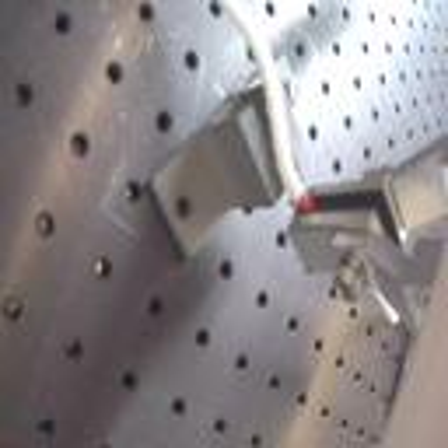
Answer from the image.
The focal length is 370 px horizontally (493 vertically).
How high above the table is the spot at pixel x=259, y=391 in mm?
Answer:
It's 0 millimetres up.
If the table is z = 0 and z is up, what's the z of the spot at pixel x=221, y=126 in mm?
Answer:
It's 18 millimetres up.
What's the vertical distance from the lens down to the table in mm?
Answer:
The camera is at 130 millimetres.
